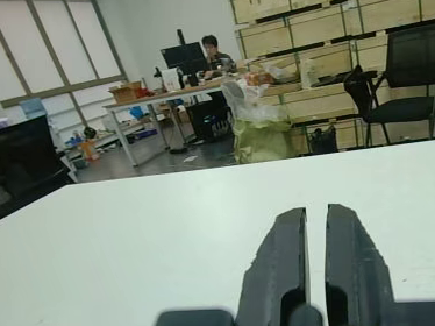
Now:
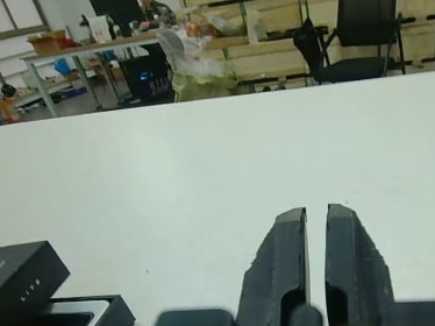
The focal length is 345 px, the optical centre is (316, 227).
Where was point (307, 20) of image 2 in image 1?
[357, 66]
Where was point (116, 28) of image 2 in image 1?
[185, 78]
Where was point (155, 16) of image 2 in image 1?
[218, 66]
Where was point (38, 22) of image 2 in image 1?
[117, 72]
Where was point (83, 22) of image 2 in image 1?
[156, 74]
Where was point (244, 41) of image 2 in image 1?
[298, 87]
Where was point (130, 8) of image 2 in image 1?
[197, 59]
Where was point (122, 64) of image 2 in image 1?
[188, 109]
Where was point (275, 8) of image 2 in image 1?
[326, 55]
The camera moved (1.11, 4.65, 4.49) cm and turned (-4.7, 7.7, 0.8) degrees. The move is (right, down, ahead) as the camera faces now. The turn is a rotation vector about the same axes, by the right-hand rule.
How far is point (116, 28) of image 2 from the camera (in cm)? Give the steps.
Match in image 1: (185, 78)
Lens distortion: small
With the camera's turn undone = (185, 78) rotated by (4.7, -7.7, -0.8) degrees = (119, 34)
Disparity in y = 34 - 28 = 6 px, too small to triangulate
Depth ≈ 329.1 cm
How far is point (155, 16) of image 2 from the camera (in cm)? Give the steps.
Match in image 1: (218, 66)
Lens distortion: small
With the camera's turn undone = (218, 66) rotated by (4.7, -7.7, -0.8) degrees = (157, 22)
Disparity in y = 22 - 16 = 6 px, too small to triangulate
Depth ≈ 338.3 cm
